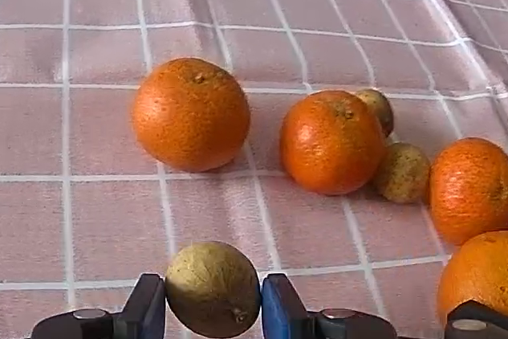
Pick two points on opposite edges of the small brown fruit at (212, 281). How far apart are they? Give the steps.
True size ≈ 2.4 cm
Endpoints: (212, 242), (212, 338)
Size in pixels = 338 − 242 = 96 px
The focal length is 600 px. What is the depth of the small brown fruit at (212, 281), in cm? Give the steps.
Depth = focal length × true size ÷ size in pixels = 600 × 2.4 ÷ 96 = 15.0 cm
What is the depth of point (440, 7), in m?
0.37
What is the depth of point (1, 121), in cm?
24.2
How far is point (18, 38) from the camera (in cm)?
27.7
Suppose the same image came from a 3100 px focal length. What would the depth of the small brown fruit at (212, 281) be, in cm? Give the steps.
Depth = focal length × true size ÷ size in pixels = 3100 × 2.4 ÷ 96 = 77.5 cm
